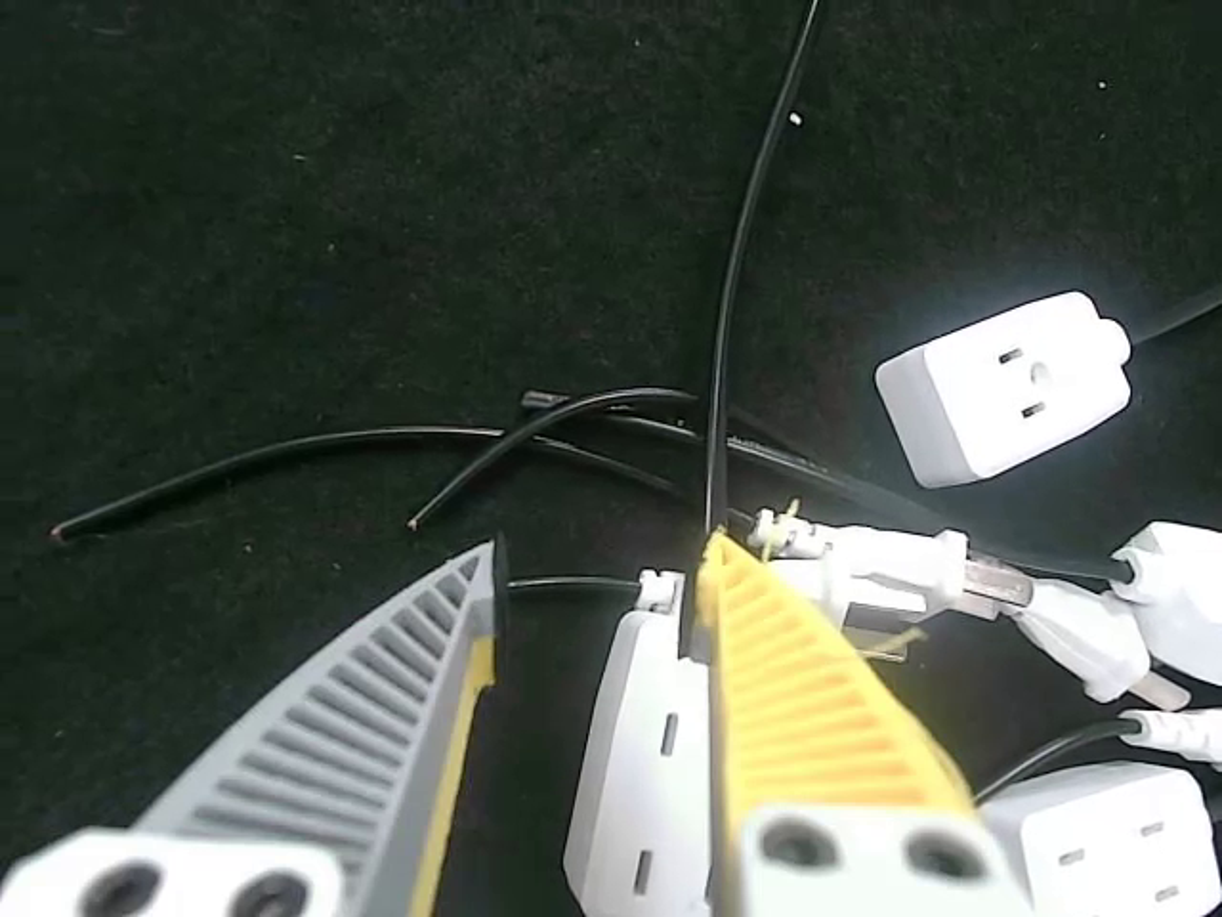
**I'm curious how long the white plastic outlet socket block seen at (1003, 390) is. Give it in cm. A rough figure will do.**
approx. 6 centimetres

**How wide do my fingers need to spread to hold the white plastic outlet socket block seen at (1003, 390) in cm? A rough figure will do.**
approx. 3 centimetres

